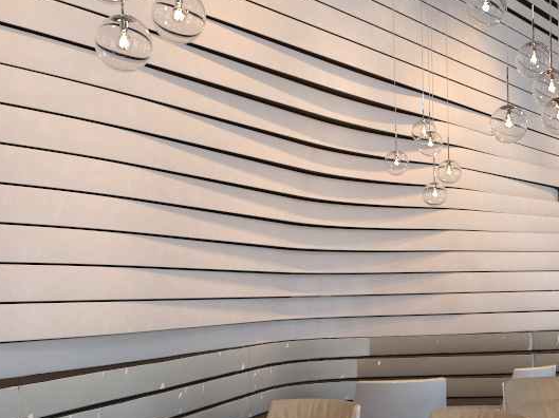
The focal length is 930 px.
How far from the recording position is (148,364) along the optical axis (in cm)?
522

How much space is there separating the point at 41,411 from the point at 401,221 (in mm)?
4151

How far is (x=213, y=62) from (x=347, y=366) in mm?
3100

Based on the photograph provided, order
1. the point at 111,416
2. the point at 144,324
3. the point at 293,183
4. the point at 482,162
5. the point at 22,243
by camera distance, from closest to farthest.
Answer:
the point at 22,243 → the point at 111,416 → the point at 144,324 → the point at 293,183 → the point at 482,162

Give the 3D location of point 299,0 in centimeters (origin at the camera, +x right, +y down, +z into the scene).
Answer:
(14, -135, 632)

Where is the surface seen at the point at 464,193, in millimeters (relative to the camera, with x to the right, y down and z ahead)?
(1598, -136, 8037)

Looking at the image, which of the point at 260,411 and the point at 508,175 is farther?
the point at 508,175

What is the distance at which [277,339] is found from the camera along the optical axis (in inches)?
289

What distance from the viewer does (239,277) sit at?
640cm

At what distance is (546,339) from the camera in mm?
7886

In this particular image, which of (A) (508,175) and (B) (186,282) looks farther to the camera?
(A) (508,175)

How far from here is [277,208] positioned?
6609mm

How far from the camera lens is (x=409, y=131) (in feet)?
24.7

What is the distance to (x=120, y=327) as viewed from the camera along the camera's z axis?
4.97 metres

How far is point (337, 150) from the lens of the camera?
7.09m

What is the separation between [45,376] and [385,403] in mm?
1914

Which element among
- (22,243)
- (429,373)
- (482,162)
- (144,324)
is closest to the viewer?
(22,243)

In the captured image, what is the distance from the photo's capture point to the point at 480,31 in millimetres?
8525

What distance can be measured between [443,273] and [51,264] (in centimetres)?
400

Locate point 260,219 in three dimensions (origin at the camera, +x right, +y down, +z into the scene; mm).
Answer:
(-130, 74, 6600)

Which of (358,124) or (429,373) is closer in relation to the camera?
(358,124)

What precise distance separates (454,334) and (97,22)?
429 cm

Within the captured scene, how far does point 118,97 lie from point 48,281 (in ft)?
3.55
